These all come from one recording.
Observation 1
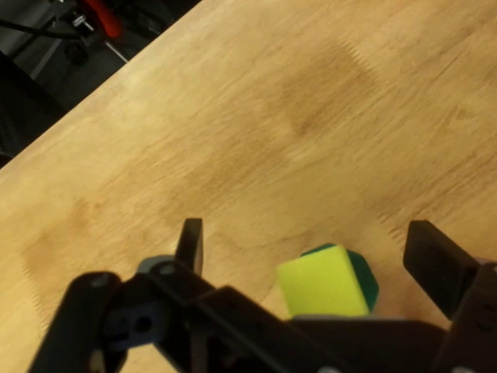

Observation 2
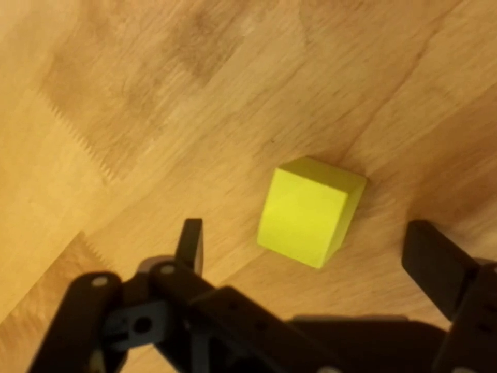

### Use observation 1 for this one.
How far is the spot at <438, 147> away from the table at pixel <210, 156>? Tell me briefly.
roughly 0.133 metres

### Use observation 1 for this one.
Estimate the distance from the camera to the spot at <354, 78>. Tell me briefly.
Its depth is about 0.231 metres.

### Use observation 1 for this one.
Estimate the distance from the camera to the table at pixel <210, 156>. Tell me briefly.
Roughly 0.248 metres from the viewpoint.

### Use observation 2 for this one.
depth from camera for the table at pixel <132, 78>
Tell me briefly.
It's 0.185 metres away.

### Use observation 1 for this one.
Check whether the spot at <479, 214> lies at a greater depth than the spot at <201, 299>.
yep

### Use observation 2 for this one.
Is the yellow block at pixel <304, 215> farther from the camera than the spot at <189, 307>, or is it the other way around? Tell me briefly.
Probably the yellow block at pixel <304, 215>.

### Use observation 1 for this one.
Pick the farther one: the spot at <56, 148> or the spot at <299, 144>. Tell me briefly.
It's the spot at <56, 148>.

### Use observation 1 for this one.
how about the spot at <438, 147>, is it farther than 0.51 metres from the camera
nope

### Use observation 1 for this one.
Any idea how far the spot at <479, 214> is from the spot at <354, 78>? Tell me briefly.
About 0.101 metres.

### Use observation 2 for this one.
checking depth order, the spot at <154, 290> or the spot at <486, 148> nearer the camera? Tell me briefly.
the spot at <154, 290>

